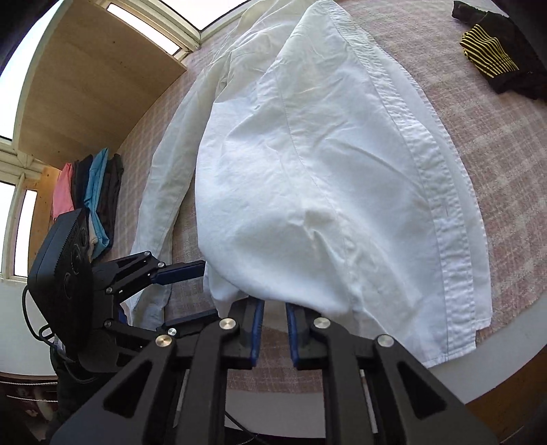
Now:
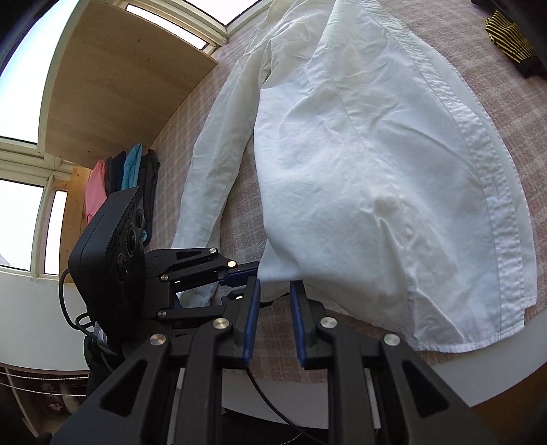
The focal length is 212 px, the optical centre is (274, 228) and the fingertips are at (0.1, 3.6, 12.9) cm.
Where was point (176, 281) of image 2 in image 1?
[119, 291]
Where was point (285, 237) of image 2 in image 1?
[215, 254]
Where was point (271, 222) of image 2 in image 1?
[203, 241]
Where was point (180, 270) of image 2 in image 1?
[121, 279]
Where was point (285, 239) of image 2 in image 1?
[215, 256]
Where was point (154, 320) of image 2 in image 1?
[102, 330]
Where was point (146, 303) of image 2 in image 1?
[94, 314]
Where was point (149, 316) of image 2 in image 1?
[98, 326]
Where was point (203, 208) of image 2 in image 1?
[156, 219]
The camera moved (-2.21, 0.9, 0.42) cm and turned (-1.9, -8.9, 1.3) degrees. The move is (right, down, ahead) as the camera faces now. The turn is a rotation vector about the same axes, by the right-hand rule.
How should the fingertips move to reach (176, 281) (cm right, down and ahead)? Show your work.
In image 1: (119, 291)
Lens distortion: too large to triangulate
Estimated depth ≈ 15.2 cm
Right of the camera ≈ -7.8 cm
Down from the camera ≈ 4.3 cm
From the fingertips = (right, down, depth) − fingertips = (-7.8, 4.3, 15.2) − (0.1, 3.6, 12.9) = (-7.9, 0.7, 2.3) cm
If I closed now, would that point be between the fingertips? no
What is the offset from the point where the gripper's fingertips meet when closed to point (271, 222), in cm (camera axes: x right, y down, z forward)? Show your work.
In image 1: (203, 241)
Lens distortion: too large to triangulate
Estimated depth ≈ 12.3 cm
Right of the camera = (x − centre x) × depth / focal length = (271 − 274) × 12.3 / 212 = -0.2 cm
Down from the camera = (y − centre y) × depth / focal length = (222 − 228) × 12.3 / 212 = -0.3 cm
From the fingertips = (right, down, depth) − fingertips = (-0.2, -0.3, 12.3) − (0.1, 3.6, 12.9) = (-0.3, -3.9, -0.6) cm
If I closed now, would that point be between the fingertips? no
